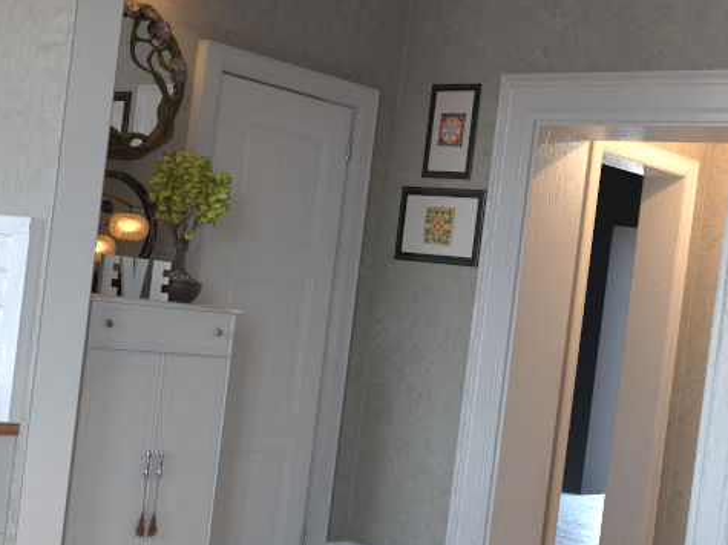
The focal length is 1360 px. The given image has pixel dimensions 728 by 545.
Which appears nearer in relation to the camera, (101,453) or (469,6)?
(101,453)

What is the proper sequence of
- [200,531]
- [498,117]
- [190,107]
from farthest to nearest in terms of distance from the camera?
[498,117] > [190,107] > [200,531]

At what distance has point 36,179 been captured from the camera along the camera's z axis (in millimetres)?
4551

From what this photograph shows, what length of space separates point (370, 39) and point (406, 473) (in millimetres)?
1920

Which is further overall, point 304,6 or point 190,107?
point 304,6

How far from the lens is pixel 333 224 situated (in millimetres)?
5956

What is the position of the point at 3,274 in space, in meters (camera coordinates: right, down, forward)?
(-1.15, 0.01, 4.55)

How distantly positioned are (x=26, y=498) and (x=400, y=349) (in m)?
2.04

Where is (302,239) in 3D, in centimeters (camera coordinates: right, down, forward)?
(-25, -14, 584)

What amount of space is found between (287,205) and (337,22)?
835mm

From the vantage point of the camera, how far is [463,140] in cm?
591

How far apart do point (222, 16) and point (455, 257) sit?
139 cm

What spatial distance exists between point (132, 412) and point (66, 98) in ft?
3.58

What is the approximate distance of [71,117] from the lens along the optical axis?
177 inches

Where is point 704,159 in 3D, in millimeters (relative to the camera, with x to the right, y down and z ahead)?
(1794, -599, 7063)

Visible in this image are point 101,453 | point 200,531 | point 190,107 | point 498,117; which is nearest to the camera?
point 101,453

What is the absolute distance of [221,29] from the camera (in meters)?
5.48

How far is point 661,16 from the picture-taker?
5258mm

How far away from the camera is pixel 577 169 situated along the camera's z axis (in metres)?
5.85

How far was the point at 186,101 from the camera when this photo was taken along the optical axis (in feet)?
17.7

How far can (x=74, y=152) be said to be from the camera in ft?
14.8

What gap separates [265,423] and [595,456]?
5.80 m

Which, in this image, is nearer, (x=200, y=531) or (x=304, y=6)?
(x=200, y=531)
